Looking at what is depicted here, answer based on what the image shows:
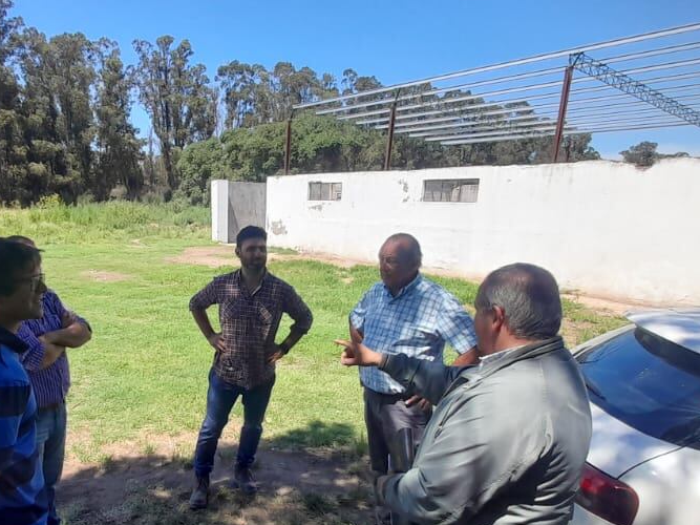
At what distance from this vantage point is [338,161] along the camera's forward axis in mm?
40856

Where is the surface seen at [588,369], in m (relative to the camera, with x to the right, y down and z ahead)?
(1.04, 0.51, 2.77)

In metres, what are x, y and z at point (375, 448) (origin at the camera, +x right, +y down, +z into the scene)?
(0.12, 1.10, 3.21)

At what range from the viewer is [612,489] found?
2.03 m

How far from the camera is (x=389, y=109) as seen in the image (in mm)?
15997

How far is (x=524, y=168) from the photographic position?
13459mm

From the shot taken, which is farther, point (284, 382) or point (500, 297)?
point (284, 382)

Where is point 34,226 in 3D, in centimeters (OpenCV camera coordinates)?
(-1384, -166, 2186)

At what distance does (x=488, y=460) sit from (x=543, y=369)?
0.96 feet

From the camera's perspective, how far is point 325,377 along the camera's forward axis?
621cm

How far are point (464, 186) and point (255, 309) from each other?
495 inches

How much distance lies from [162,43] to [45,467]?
5046 centimetres

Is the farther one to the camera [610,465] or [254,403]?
[254,403]

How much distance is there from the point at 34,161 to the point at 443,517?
125 feet

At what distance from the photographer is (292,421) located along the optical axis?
4.91 m

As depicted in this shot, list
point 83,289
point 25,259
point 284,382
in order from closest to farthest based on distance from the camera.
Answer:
point 25,259, point 284,382, point 83,289

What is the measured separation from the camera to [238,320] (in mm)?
3221

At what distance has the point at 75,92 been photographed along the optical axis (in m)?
36.0

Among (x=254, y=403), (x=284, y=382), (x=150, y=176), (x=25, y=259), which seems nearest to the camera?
(x=25, y=259)

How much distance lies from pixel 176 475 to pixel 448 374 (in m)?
2.39

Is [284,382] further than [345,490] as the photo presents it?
Yes

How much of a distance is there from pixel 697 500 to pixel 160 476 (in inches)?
122

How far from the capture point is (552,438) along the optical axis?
1.53 meters
